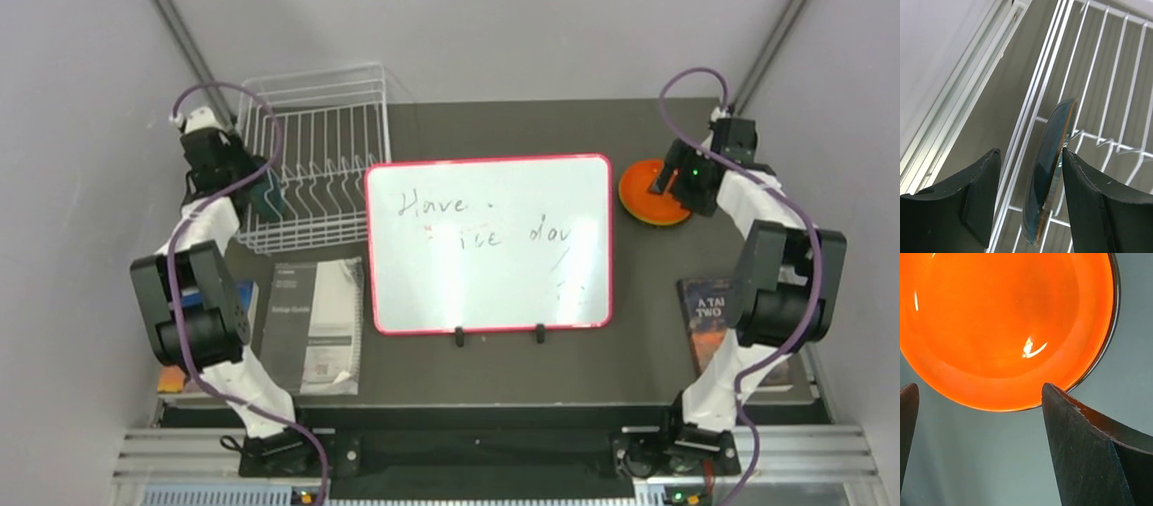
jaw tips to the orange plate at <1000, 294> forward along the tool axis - 3 inches
